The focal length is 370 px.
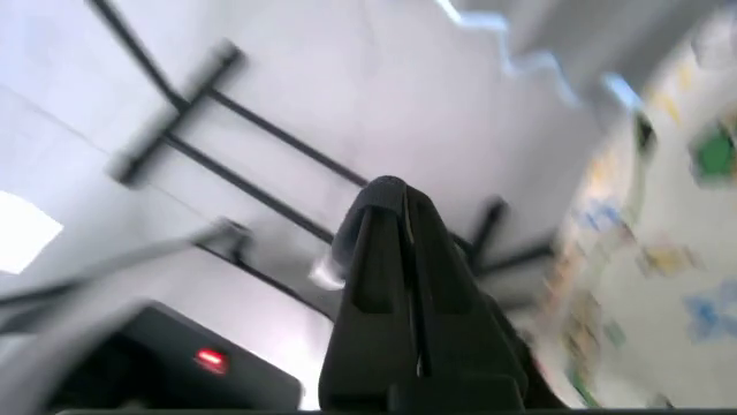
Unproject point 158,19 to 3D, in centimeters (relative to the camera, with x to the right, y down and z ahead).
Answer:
(-51.4, -47.0, 92.0)

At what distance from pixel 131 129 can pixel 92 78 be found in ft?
0.565

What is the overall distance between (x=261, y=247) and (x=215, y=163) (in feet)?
0.715

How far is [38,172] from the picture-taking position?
0.798 meters

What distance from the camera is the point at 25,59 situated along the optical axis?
870 mm

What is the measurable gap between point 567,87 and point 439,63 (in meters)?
0.316

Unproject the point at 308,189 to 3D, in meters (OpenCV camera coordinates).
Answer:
(-0.123, -0.039, 0.812)

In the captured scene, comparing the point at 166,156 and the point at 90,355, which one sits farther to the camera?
the point at 166,156

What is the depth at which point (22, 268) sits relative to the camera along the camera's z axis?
0.745 m

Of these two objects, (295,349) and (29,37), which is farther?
(29,37)

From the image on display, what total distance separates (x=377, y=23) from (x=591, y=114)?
1.878ft

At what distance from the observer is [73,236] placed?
30.07 inches

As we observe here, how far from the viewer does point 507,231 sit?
31.70 inches

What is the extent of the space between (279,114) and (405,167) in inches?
12.47

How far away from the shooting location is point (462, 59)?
3.022ft

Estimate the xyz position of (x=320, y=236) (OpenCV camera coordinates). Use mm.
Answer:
(-92, 61, 782)

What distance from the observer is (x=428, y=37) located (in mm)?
936

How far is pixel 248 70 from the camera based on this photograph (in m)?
0.893

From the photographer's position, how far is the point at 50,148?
0.813 m

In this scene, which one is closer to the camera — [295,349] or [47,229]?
[295,349]

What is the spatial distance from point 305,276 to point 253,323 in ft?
0.890
